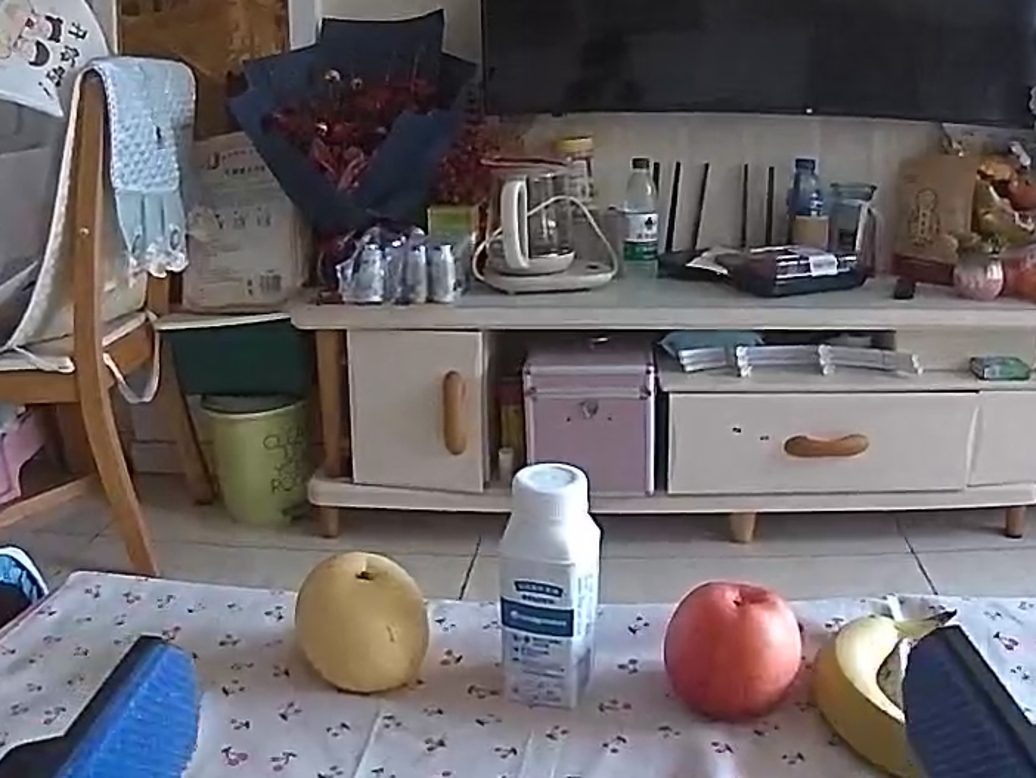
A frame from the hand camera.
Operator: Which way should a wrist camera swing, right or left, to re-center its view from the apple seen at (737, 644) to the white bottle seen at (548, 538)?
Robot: Left
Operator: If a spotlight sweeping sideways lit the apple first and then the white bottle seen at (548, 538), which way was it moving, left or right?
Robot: Left
